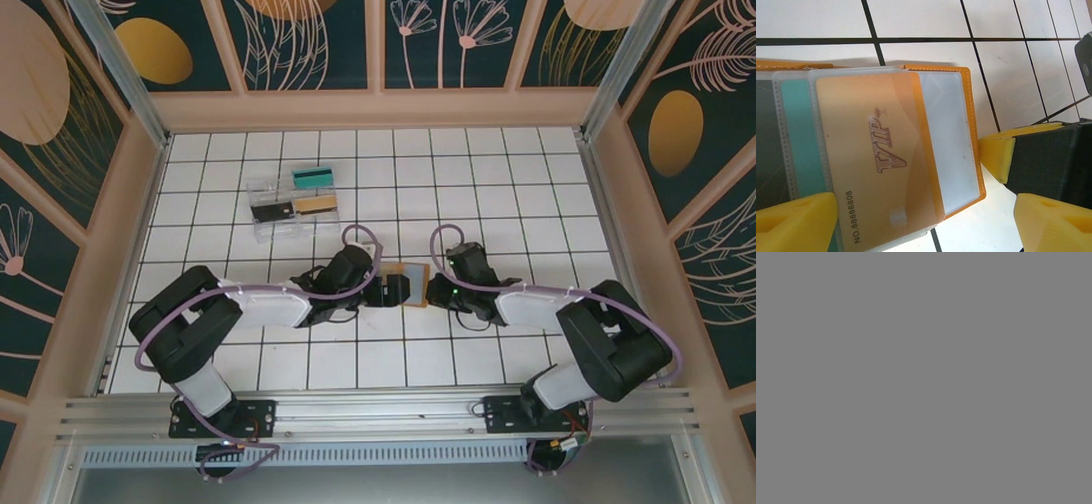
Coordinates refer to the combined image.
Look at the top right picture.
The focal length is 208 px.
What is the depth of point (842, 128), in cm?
9.6
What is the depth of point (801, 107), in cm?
9.2
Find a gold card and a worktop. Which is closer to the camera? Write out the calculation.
Gold card: pixel (877, 158), depth ≈ 10.3 cm
Worktop: pixel (924, 22), depth ≈ 16.2 cm
Compare the depths: 10.3 < 16.2
Closer to the camera: gold card
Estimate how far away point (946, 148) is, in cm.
14.0
